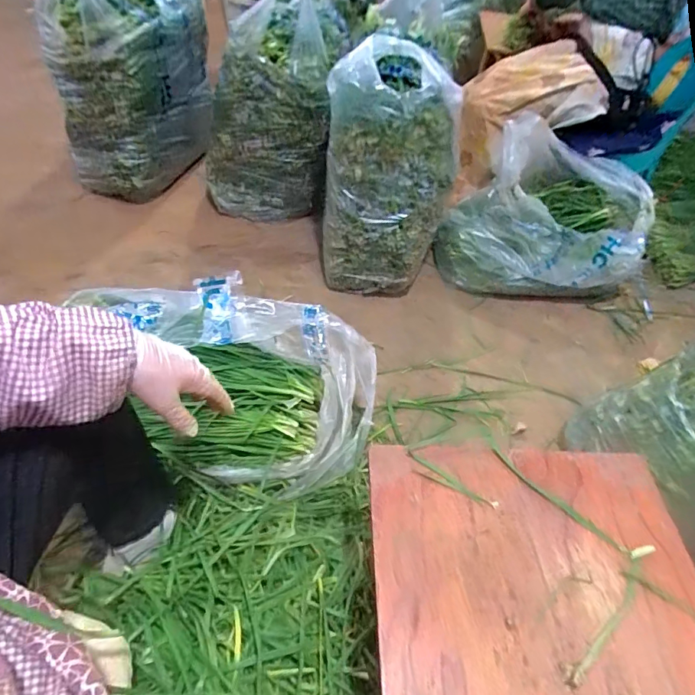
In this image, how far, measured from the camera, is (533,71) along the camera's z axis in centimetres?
150.1

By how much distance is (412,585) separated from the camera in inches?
19.09

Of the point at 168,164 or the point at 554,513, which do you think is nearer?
the point at 554,513

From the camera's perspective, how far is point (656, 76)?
1.53 m

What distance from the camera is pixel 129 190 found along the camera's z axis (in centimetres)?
155.3

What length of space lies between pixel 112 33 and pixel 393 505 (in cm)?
141.4

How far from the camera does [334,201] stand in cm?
120.1

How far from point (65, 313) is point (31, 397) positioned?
7.7 cm

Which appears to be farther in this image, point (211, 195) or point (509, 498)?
point (211, 195)

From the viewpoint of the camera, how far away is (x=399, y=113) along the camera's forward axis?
1.03 m

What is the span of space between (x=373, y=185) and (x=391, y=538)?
88.8 centimetres

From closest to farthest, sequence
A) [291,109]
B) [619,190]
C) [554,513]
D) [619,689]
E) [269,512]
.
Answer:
[619,689], [554,513], [269,512], [291,109], [619,190]

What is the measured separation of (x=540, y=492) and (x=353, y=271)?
86.1 centimetres

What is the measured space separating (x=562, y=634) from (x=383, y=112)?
1011mm

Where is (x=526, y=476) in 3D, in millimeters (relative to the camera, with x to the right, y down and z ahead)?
(233, 168, 594)

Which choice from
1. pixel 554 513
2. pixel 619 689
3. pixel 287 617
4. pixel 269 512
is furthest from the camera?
pixel 269 512

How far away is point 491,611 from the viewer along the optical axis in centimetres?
48.7

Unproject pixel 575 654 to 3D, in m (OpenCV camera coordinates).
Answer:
(0.233, 0.315, 0.467)

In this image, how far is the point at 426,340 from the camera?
133.3cm

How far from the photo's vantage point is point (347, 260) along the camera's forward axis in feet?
4.15

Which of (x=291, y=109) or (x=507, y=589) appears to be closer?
(x=507, y=589)

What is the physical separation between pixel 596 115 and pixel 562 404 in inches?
37.42

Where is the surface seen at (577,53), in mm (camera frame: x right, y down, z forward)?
(715, -912, 1415)
